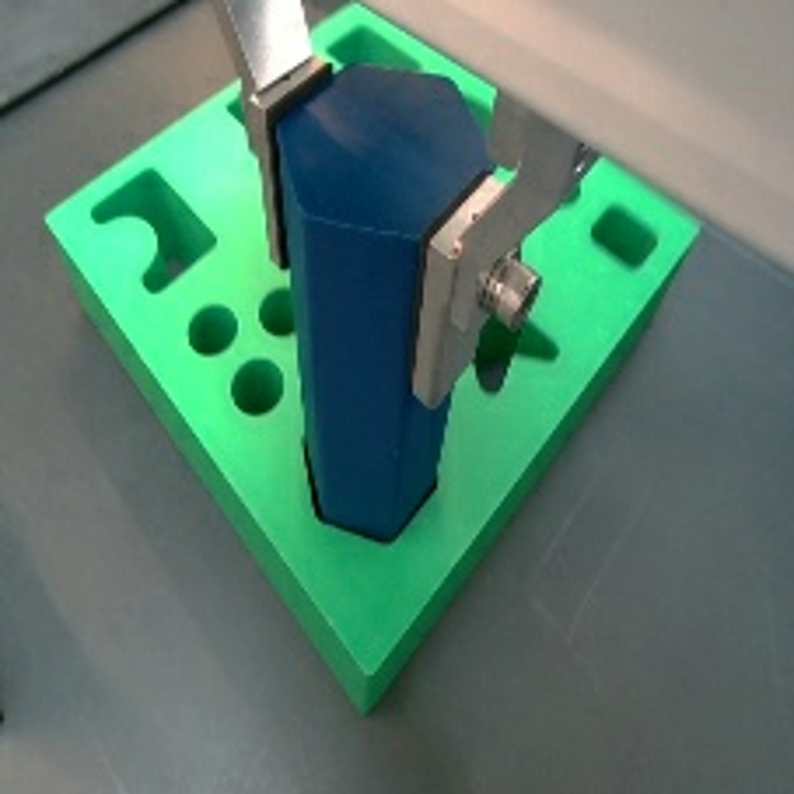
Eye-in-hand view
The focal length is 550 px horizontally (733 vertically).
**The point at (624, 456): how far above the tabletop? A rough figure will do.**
0 millimeters

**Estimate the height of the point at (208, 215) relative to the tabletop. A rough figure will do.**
49 millimeters

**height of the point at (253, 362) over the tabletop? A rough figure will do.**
48 millimeters

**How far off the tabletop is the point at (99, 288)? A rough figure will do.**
50 millimeters

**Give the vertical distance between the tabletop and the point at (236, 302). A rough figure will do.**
50 millimeters

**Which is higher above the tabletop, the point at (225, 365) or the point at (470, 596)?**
The point at (225, 365)

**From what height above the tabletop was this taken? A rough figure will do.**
233 millimeters

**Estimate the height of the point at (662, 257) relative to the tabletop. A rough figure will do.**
48 millimeters

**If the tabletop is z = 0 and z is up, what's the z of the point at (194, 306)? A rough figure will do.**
50 millimeters

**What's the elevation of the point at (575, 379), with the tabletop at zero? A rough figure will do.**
49 millimeters

